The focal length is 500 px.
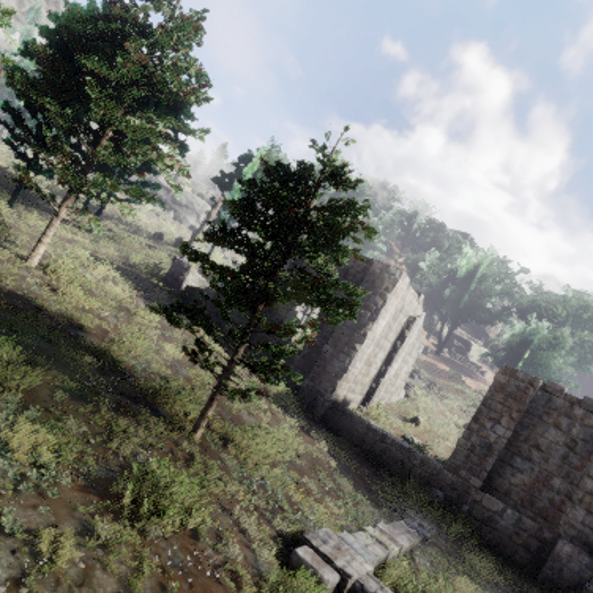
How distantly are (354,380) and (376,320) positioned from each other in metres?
3.64

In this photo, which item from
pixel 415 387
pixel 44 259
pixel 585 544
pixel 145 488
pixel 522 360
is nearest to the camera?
pixel 145 488

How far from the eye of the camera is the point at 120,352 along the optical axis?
14.4m

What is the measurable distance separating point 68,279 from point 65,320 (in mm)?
4425

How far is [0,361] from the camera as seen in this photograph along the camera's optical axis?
30.6 ft

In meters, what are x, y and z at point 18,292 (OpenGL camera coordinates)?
(-8.51, 0.11, -14.45)

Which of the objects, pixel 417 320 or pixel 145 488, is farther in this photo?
pixel 417 320

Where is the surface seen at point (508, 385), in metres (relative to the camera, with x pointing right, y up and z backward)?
(7.27, -3.19, -18.55)

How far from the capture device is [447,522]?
55.1 ft

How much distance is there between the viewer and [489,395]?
1873 centimetres

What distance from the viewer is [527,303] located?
54.6 m

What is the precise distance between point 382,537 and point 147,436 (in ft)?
21.7

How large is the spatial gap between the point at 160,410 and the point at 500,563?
12.2 m

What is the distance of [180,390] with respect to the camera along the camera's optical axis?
14.2m

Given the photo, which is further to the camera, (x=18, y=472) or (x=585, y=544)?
(x=585, y=544)

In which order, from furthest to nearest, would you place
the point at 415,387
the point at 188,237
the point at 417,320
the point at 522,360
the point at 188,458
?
1. the point at 188,237
2. the point at 522,360
3. the point at 415,387
4. the point at 417,320
5. the point at 188,458

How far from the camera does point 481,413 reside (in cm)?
1869

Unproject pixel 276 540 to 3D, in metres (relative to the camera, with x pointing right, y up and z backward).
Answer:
(-0.45, -5.06, -10.19)

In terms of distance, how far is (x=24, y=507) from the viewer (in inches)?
280

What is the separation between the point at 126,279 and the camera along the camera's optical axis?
877 inches

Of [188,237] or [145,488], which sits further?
[188,237]

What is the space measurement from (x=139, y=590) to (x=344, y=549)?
5.31 meters

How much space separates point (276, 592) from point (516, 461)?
40.8 feet
